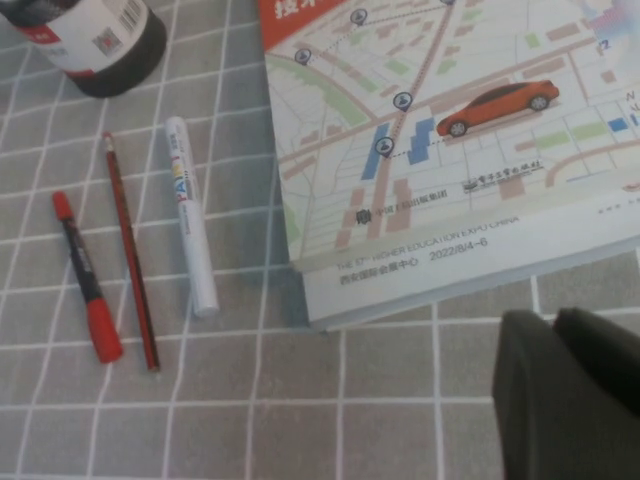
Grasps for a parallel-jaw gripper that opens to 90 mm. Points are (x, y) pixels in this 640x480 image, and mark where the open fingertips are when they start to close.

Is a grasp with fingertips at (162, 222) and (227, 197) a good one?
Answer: Yes

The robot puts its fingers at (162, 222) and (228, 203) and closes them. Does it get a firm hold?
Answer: Yes

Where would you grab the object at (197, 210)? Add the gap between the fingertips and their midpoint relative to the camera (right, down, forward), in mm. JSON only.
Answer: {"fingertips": [[169, 220], [219, 201]], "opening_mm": 35, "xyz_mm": [-74, -23, 381]}

